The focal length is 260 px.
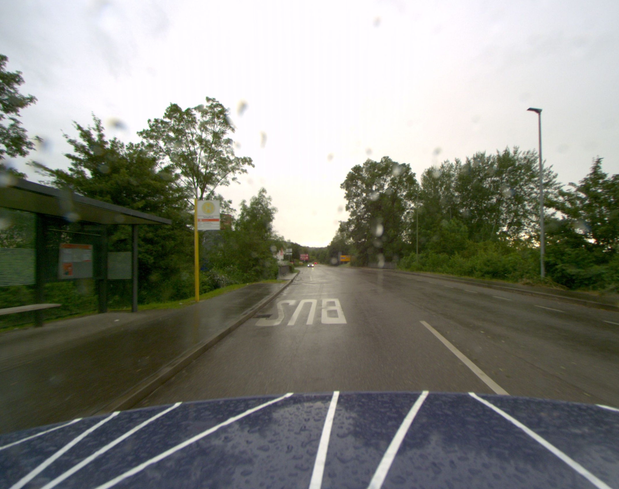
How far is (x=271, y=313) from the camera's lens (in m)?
8.28

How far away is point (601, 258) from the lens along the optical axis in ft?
31.1

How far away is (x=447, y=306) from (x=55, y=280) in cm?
1046

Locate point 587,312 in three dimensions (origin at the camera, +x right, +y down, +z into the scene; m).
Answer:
(8.25, 2.00, 6.82)

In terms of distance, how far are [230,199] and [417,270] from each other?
64.7 ft

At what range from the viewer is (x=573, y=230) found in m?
10.2

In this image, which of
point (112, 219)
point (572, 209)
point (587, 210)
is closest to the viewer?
point (112, 219)

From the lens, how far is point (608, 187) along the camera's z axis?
360 inches

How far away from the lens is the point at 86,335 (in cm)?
574

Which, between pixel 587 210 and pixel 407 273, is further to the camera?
pixel 407 273

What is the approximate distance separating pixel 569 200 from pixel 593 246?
2493 mm

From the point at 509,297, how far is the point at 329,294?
7453 mm

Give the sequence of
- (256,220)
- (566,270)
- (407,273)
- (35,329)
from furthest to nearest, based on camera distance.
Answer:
1. (407,273)
2. (256,220)
3. (566,270)
4. (35,329)

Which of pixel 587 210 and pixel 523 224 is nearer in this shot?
pixel 587 210

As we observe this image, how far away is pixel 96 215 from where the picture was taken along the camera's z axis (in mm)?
5276

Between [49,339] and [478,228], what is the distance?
39.7 meters

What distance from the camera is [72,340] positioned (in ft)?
17.8

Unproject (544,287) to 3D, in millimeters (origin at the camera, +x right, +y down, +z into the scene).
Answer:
(10251, 1832, 10299)

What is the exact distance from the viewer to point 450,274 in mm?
19674

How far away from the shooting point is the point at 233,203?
87.0ft

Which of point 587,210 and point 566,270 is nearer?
point 566,270

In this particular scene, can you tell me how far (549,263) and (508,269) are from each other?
9.86ft

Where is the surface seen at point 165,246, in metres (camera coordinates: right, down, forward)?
(-5.78, 0.10, 11.51)
